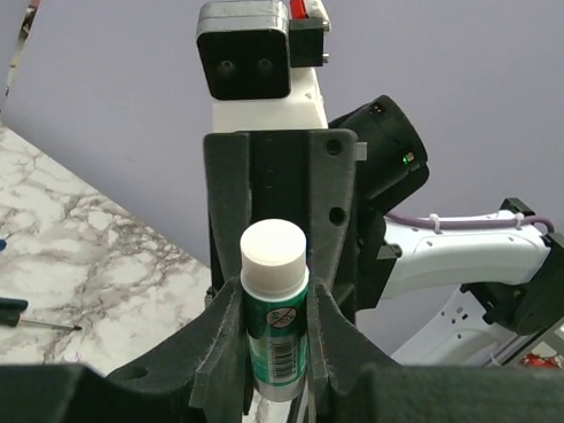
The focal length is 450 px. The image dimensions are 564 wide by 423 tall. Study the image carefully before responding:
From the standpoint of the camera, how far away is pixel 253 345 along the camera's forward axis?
14.4 centimetres

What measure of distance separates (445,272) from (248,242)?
322mm

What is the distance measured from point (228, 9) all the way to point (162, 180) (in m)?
0.683

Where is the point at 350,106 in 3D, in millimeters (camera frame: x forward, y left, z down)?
(748, -113, -174)

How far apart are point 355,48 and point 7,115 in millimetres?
679

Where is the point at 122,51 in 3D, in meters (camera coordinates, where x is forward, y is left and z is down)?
(0.801, 0.278, -0.279)

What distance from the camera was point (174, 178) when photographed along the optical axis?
855mm

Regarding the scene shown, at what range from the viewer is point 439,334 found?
0.511 metres

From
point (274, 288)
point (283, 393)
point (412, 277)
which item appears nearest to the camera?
point (274, 288)

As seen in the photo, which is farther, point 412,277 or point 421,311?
point 421,311

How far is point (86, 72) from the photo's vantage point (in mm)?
828

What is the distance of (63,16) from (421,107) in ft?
2.081

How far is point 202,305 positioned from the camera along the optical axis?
0.767m

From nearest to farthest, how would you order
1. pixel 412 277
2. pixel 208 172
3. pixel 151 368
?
1. pixel 151 368
2. pixel 208 172
3. pixel 412 277

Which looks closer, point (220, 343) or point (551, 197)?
point (220, 343)

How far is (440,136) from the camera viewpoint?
0.733 m

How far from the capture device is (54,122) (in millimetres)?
874

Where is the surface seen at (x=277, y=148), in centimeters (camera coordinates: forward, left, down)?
(21.9, 0.2, -3.0)

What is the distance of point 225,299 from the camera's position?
0.389 ft

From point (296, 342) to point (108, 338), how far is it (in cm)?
53.5

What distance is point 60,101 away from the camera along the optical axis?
858 millimetres

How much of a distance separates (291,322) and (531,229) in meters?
0.381
